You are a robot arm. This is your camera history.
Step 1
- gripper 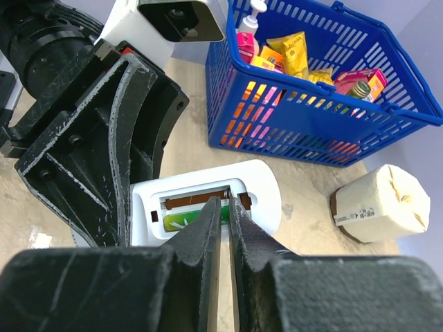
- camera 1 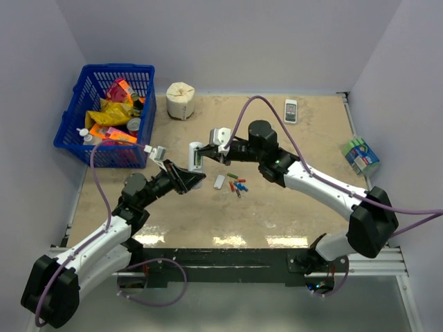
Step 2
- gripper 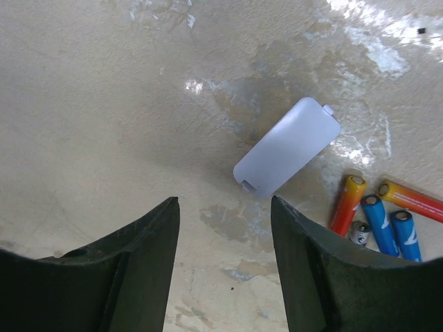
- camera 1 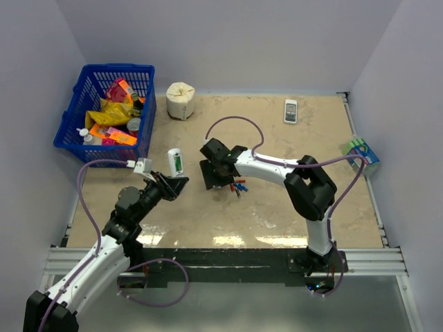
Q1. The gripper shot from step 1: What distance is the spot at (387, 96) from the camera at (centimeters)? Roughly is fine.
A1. The range from the camera to the spot at (387, 96) is 55 cm.

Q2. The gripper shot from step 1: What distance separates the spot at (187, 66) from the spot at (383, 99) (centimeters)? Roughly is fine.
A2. The straight-line distance between the spot at (187, 66) and the spot at (383, 99) is 42 cm.

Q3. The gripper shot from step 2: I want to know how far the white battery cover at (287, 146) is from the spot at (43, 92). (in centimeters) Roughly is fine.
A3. The estimated distance from the spot at (43, 92) to the white battery cover at (287, 146) is 15 cm.

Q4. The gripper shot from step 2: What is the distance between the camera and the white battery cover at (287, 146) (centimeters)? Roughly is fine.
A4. Looking through the camera, the white battery cover at (287, 146) is about 15 cm away.

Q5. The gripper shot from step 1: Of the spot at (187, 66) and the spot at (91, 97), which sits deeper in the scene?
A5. Comparing how far the spot at (187, 66) and the spot at (91, 97) are from the camera, the farther is the spot at (187, 66).

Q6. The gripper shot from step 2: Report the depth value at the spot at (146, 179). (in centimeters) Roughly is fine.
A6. The spot at (146, 179) sits 18 cm from the camera.

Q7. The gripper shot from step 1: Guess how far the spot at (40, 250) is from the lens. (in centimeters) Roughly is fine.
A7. The depth of the spot at (40, 250) is 3 cm.

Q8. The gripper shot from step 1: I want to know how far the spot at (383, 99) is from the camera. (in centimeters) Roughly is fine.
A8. The depth of the spot at (383, 99) is 56 cm.

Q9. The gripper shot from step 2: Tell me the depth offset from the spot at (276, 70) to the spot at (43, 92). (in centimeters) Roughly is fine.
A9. Relative to the camera, the spot at (43, 92) is deeper than the spot at (276, 70) by 3 cm.

